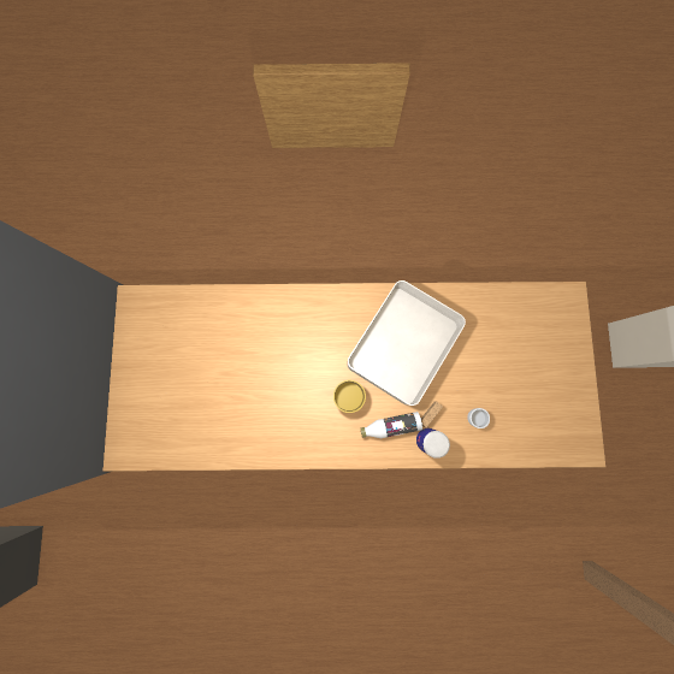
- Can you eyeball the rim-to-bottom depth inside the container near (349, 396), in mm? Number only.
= 79
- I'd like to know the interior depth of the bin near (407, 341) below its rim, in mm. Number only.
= 78
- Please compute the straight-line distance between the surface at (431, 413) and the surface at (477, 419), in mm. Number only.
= 149
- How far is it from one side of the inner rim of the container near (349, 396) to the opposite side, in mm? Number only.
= 87
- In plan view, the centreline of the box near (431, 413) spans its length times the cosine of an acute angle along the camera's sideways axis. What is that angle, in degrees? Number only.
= 50
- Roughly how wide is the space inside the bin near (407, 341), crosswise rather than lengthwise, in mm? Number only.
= 235
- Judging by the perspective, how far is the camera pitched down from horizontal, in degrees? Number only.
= 81
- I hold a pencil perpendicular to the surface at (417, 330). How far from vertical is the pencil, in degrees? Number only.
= 0
